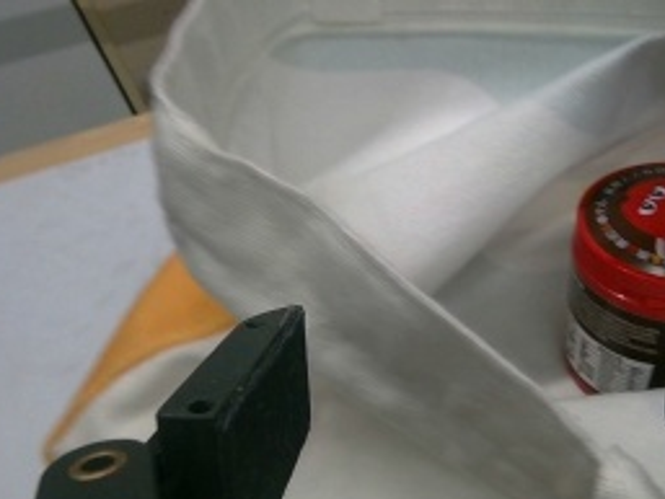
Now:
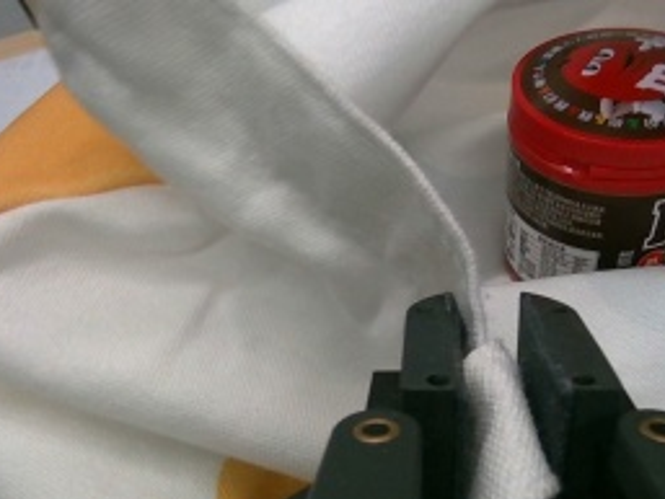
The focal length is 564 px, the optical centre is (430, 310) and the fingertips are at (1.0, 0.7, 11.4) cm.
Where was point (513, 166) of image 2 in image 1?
[576, 285]
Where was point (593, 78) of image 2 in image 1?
[650, 218]
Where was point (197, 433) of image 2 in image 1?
out of view
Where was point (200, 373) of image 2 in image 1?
[311, 495]
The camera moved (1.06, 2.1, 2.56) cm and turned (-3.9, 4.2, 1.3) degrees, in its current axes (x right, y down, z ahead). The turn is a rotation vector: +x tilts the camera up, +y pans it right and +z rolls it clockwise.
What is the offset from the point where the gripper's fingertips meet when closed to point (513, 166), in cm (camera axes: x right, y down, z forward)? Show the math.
Same point in image 1: (576, 285)
Lens distortion: small
With the camera's turn undone = (576, 285) rotated by (3.9, -4.2, -1.3) degrees = (532, 244)
Disparity in y = 244 - 166 = 78 px
Pixels from centre = 244 - 310 = -66 px
Depth = (focal length × move down - pixels from centre × move ahead) / disparity = (564 × 2.1 - (-66) × 2.56) / 78 = (1184.4 - (-168.96)) / 78 = 1353.36 / 78 = 17.4 cm
Right of the camera = (x - centre x) × depth / focal length = (513 - 430) × 17.4 / 564 = 2.6 cm
Down from the camera = (y - centre y) × depth / focal length = (166 - 310) × 17.4 / 564 = -4.4 cm
Offset = (right, down, depth) - fingertips = (2.6, -4.4, 17.4) - (1.0, 0.7, 11.4) = (1.6, -5.1, 6.0) cm
Between the fingers? no
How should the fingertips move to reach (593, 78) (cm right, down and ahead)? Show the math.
Same point in image 1: (650, 218)
Lens distortion: small
With the camera's turn undone = (650, 218) rotated by (3.9, -4.2, -1.3) degrees = (604, 176)
Disparity in y = 176 - 78 = 98 px
Pixels from centre = 176 - 310 = -134 px
Depth = (focal length × move down - pixels from centre × move ahead) / disparity = (564 × 2.1 - (-134) × 2.56) / 98 = (1184.4 - (-343.04)) / 98 = 1527.44 / 98 = 15.6 cm
Right of the camera = (x - centre x) × depth / focal length = (593 - 430) × 15.6 / 564 = 4.5 cm
Down from the camera = (y - centre y) × depth / focal length = (78 - 310) × 15.6 / 564 = -6.4 cm
Offset = (right, down, depth) - fingertips = (4.5, -6.4, 15.6) - (1.0, 0.7, 11.4) = (3.5, -7.1, 4.2) cm
Between the fingers? no
